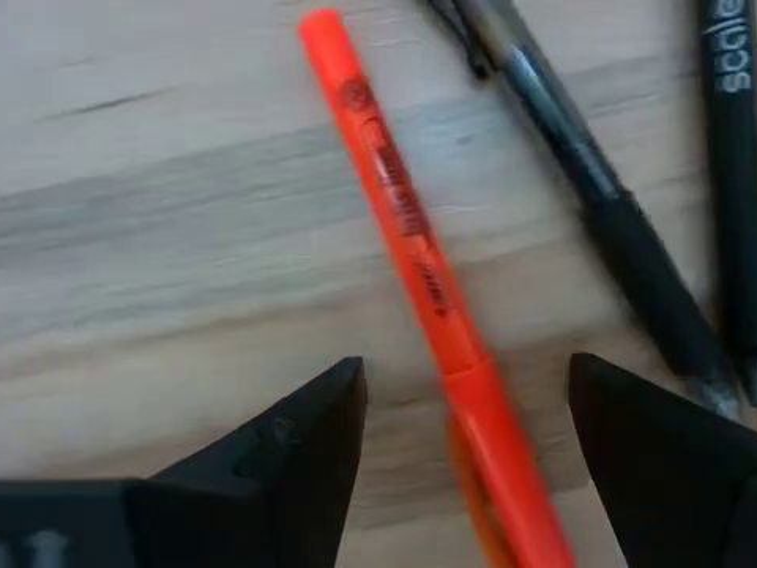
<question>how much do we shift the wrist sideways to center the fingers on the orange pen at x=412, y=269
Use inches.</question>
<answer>left by 0.4 inches</answer>
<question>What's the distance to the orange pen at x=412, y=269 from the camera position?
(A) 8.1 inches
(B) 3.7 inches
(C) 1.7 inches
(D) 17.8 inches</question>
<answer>(B)</answer>
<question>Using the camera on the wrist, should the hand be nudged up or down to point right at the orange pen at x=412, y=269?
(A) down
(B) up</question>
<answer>(B)</answer>
